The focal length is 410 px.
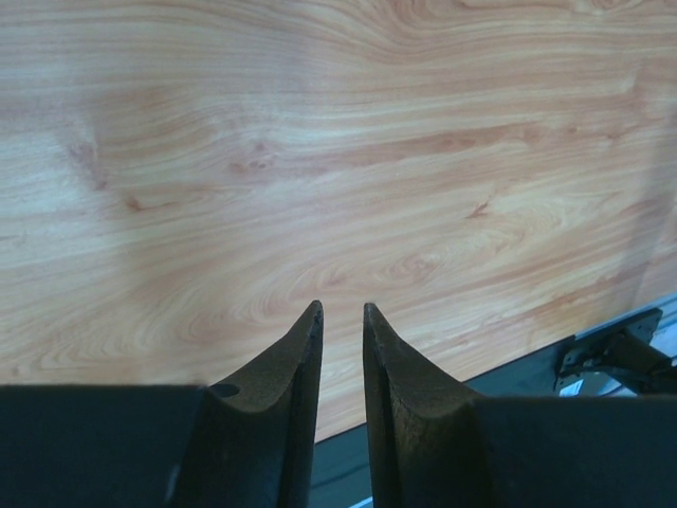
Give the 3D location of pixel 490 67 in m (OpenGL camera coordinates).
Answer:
(0.103, 0.135, -0.291)

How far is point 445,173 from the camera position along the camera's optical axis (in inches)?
12.41

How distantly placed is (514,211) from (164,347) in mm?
305

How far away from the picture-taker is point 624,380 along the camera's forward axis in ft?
1.687

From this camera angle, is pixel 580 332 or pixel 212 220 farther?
pixel 580 332

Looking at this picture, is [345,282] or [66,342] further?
[345,282]

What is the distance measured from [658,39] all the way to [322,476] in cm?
50.4

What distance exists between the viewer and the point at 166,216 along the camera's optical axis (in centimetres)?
24.0

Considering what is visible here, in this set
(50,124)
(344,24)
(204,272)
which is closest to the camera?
(50,124)

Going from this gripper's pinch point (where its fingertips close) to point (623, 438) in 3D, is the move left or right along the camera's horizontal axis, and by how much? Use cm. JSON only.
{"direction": "right", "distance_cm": 2.2}

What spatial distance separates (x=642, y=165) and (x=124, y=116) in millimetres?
473

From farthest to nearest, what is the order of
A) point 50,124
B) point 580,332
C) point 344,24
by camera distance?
point 580,332, point 344,24, point 50,124

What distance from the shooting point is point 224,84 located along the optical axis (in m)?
0.222

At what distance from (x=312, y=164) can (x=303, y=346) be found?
0.601 ft

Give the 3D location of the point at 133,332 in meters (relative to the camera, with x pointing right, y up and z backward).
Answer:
(-0.135, -0.048, -0.262)

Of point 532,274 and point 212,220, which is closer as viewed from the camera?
point 212,220

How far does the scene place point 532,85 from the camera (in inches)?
12.42

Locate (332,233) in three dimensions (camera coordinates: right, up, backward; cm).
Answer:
(-0.9, 1.7, -29.4)

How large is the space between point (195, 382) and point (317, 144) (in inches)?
7.46

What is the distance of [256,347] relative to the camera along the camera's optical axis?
30.8cm

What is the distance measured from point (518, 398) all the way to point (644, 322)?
0.673 m

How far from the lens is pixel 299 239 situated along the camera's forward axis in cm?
28.5

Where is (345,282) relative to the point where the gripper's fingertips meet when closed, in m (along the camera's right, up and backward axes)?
(0.001, 0.001, -0.169)

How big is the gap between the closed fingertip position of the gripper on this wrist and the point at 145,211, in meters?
0.148

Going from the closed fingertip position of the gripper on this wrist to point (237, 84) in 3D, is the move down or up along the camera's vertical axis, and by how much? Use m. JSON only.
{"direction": "up", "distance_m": 0.115}

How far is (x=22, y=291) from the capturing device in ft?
0.732

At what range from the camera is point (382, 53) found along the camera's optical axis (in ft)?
0.829
